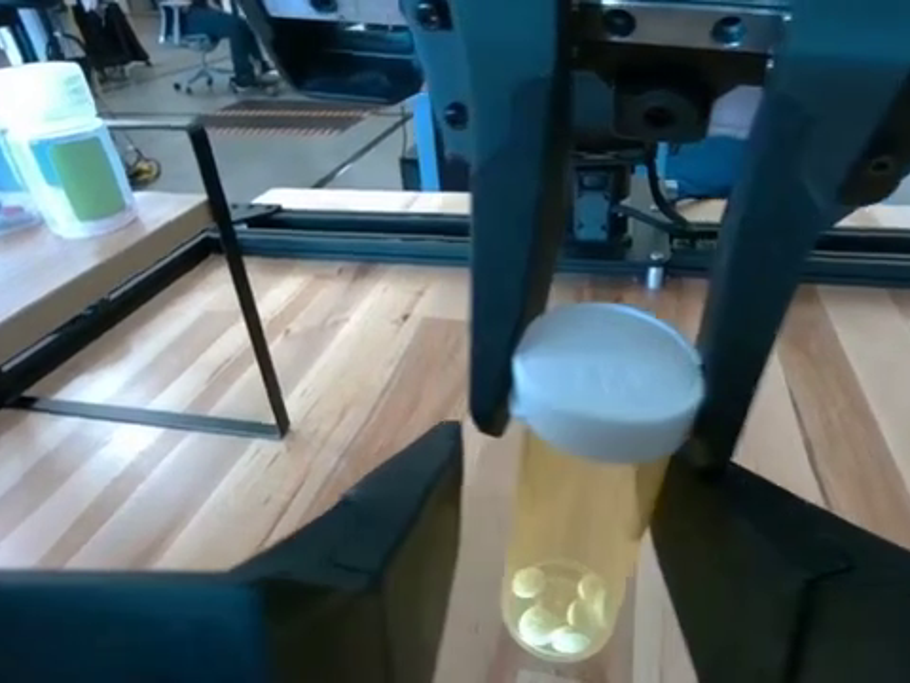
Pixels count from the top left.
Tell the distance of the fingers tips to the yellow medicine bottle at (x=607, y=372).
about 2.7cm
